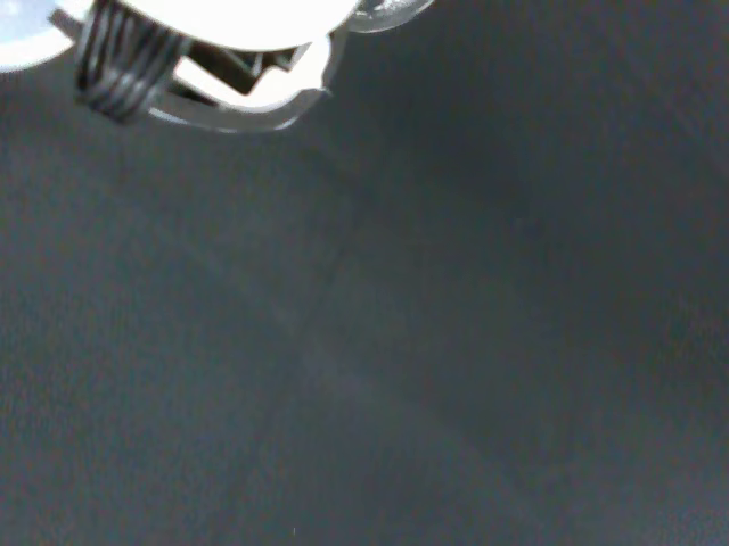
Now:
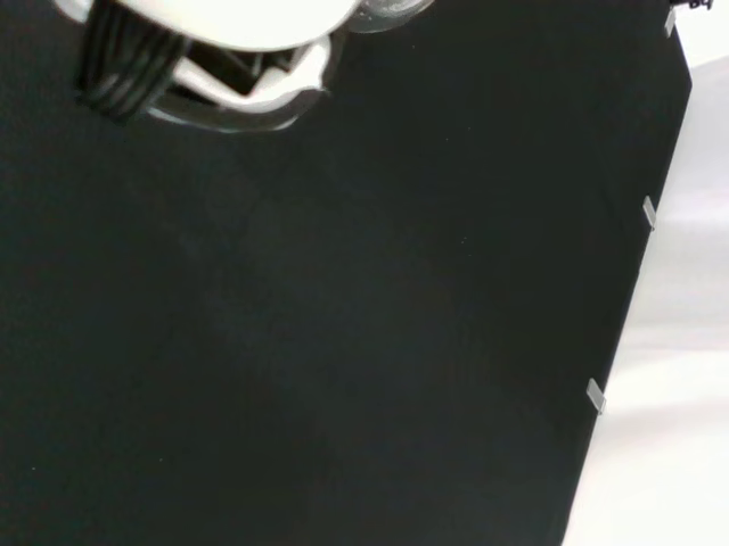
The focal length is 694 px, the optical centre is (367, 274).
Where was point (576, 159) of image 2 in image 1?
[675, 150]
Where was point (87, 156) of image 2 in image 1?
[168, 247]
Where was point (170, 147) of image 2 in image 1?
[244, 223]
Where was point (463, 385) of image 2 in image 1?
[602, 407]
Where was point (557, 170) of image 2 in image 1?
[655, 164]
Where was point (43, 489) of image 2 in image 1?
out of view
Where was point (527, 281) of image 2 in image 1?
[651, 285]
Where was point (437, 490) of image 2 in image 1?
[601, 526]
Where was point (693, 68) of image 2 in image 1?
out of view
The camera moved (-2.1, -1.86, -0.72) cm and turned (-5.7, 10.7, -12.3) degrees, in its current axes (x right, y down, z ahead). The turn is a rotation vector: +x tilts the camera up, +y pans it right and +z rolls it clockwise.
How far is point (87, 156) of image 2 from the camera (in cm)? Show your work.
Same point in image 1: (168, 247)
Lens distortion: small
Without the rotation = (168, 247) rotated by (5.7, -10.7, 12.3) degrees = (35, 113)
Parallax in x = 35 - 87 = -52 px
Pixels from centre = 35 - 367 = -332 px
Depth = (focal length * move right - pixels from centre * move ahead) / parallax = (694 * (-2.1) - (-332) * (-0.72)) / (-52) = (-1457.4 - 239.04) / (-52) = -1696.44 / (-52) = 32.6 cm
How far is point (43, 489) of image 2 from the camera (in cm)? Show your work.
Same point in image 1: out of view, so can't triangulate
Depth by eye ~ 30.4 cm
